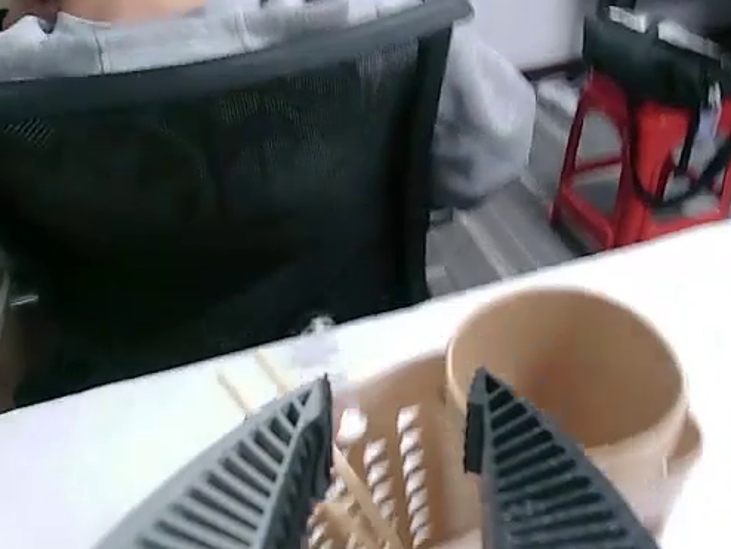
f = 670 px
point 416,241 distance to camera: 80 centimeters
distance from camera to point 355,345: 47 centimeters
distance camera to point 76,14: 55 centimeters
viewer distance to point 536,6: 216 centimeters
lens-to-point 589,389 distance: 25 centimeters
